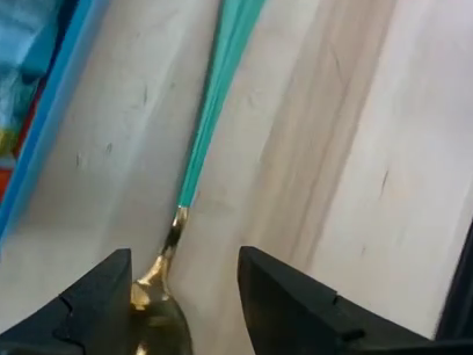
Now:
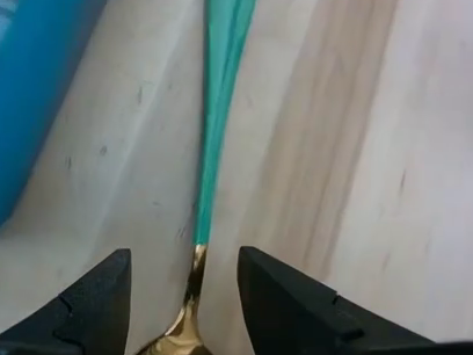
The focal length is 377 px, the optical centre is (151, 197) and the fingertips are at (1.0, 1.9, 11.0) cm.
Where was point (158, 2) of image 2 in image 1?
out of view
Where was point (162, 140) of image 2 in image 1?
[166, 138]
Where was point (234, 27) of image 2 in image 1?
[238, 25]
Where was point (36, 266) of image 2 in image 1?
[48, 257]
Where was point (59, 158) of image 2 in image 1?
[68, 156]
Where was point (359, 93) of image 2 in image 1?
[355, 91]
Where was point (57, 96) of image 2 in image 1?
[66, 99]
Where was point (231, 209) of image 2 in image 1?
[229, 205]
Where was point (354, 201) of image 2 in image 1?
[340, 195]
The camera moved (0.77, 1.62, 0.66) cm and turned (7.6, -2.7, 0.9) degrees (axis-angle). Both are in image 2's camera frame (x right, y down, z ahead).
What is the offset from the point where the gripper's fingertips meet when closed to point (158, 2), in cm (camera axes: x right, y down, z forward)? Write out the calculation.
Same point in image 1: out of view, so can't triangulate
Depth by eye ≈ 13.4 cm
Right of the camera = (x − centre x) × depth / focal length = (158 − 151) × 13.4 / 377 = 0.2 cm
Down from the camera = (y − centre y) × depth / focal length = (2 − 197) × 13.4 / 377 = -6.9 cm
Offset = (right, down, depth) − fingertips = (0.2, -6.9, 13.4) − (1.0, 1.9, 11.0) = (-0.8, -8.8, 2.4) cm
Between the fingers? no
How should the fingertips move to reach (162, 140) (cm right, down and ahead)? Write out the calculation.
Same point in image 1: (166, 138)
Lens distortion: small
Corrected for the turn = (166, 138) rotated by (-7.6, 2.7, -0.9) degrees = (183, 188)
Parallax in y = 188 − 140 = 48 px
Pixels from centre = 188 − 197 = -9 px
Depth = (focal length × move down − pixels from centre × move ahead) / parallax = (377 × 1.62 − (-9) × 0.66) / 48 = (610.74 − (-5.94)) / 48 = 616.68 / 48 = 12.8 cm
Right of the camera = (x − centre x) × depth / focal length = (162 − 151) × 12.8 / 377 = 0.4 cm
Down from the camera = (y − centre y) × depth / focal length = (140 − 197) × 12.8 / 377 = -1.9 cm
Offset = (right, down, depth) − fingertips = (0.4, -1.9, 12.8) − (1.0, 1.9, 11.0) = (-0.6, -3.8, 1.8) cm
Between the fingers? no
